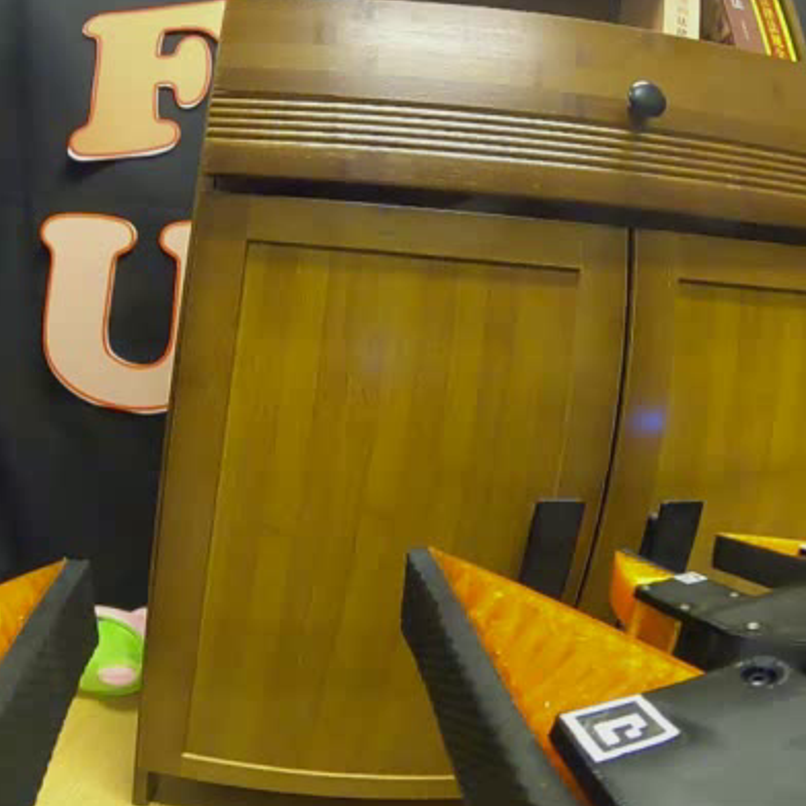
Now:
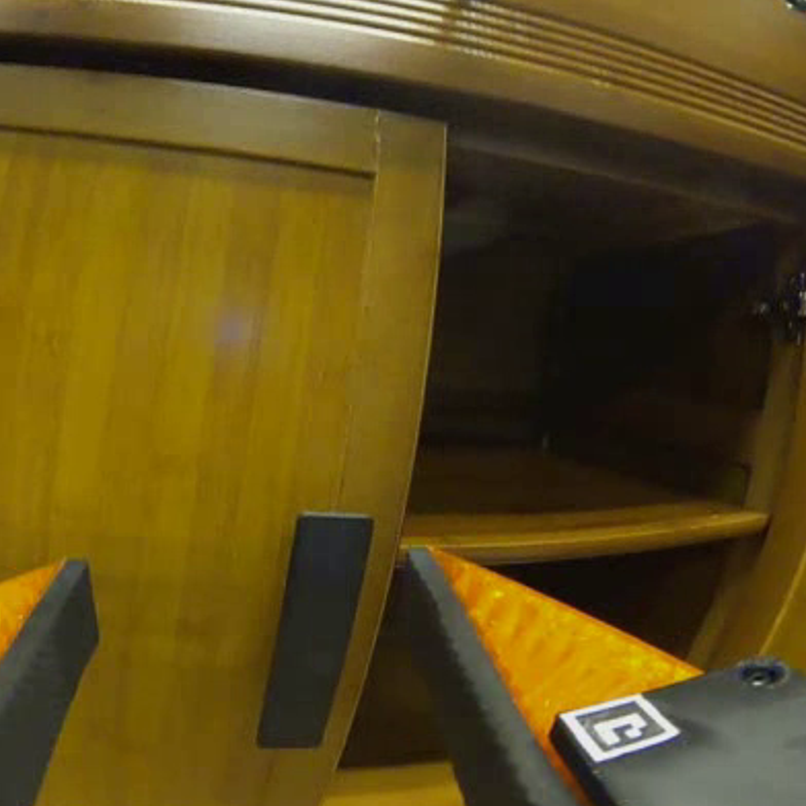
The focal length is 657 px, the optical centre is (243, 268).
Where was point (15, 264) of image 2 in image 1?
[338, 345]
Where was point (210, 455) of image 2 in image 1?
[473, 472]
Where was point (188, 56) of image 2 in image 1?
[446, 193]
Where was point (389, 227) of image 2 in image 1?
[591, 307]
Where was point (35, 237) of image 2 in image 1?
[352, 326]
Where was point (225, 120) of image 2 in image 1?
[477, 238]
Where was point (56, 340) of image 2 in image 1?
[369, 397]
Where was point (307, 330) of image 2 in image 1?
[538, 383]
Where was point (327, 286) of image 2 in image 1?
[551, 352]
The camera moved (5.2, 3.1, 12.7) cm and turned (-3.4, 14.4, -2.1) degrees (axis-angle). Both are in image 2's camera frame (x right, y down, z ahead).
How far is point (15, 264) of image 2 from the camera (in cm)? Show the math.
Match in image 1: (338, 345)
Lens distortion: too large to triangulate
Depth by eye ≈ 26.2 cm
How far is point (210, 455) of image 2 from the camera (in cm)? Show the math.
Match in image 1: (473, 472)
Lens distortion: too large to triangulate
Depth by eye ≈ 26.5 cm
